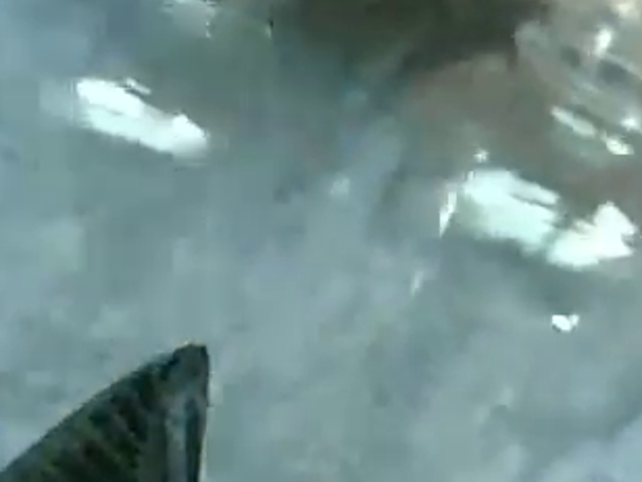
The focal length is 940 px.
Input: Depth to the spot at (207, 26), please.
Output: Depth: 5.4 in.
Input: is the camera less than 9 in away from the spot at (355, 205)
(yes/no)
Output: Yes.
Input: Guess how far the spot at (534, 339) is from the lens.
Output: That's 5.6 in.
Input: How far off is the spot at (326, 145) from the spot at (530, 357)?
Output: approx 1.8 in
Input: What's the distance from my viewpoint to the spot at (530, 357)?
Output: Roughly 5.6 in from the viewpoint.
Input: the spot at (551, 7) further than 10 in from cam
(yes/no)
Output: No.
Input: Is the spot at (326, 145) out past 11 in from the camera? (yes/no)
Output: No.
